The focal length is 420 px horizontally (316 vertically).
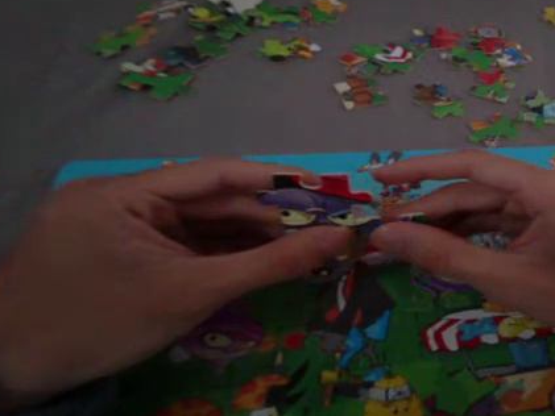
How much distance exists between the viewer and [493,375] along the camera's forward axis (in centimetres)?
19.6

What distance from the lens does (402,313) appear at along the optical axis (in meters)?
0.22

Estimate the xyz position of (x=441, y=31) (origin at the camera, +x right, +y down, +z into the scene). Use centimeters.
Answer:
(11.4, -17.8, 28.7)

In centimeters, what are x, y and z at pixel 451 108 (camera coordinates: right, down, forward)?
(10.9, -8.8, 26.1)

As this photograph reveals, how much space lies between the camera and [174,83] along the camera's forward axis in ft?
0.98

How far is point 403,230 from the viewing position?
0.512 ft

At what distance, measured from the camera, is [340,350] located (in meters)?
0.22

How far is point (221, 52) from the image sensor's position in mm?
306

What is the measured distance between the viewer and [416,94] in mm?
269

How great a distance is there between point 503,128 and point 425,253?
0.16 m

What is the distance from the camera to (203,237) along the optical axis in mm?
216

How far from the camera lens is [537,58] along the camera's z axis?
0.856ft

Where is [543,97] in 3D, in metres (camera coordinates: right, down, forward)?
(0.177, -0.102, 0.249)
